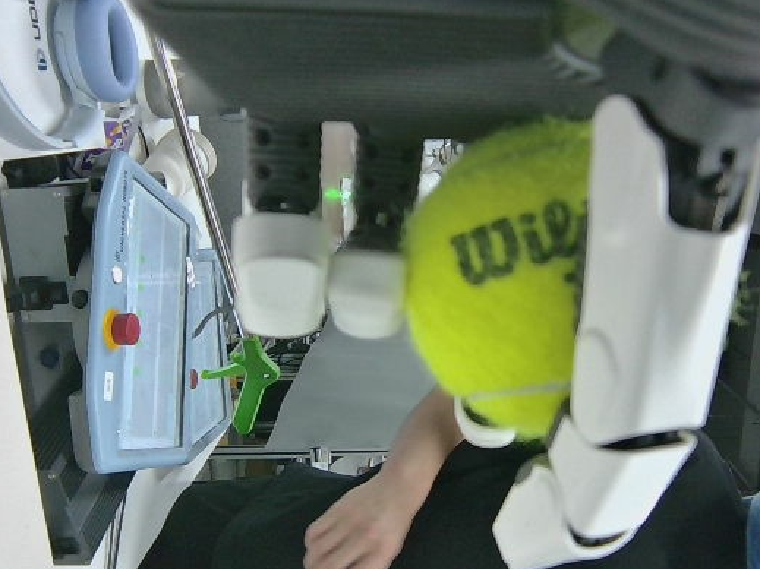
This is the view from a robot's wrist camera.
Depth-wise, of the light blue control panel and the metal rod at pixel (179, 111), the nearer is the light blue control panel.
